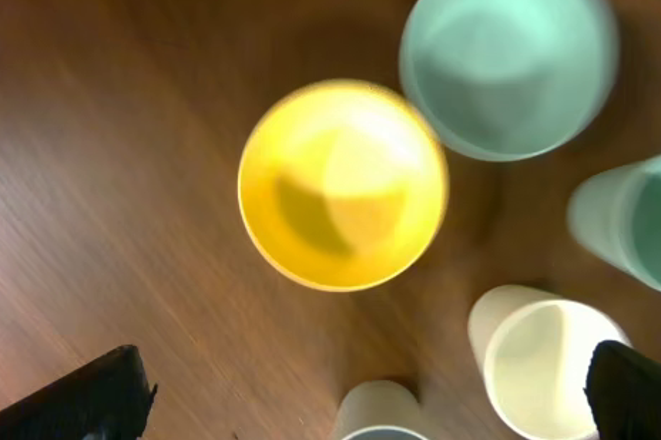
(1) How far are the fingers' ends from the yellow bowl at (x=341, y=167)? Use m.
Solution: ~0.224 m
(2) Measure the sideways offset of the pale green bowl at (x=509, y=46) from the jaws. Use m.
Solution: 0.092 m right
(3) what's the forward distance to the pale green bowl at (x=509, y=46) from the fingertips along the gripper's axis
Use m.
Solution: ~0.254 m
(4) How far above or below the gripper's pointing line does the pale green bowl at (x=509, y=46) sit in the in-hand camera? Use m.
Solution: 0.031 m up
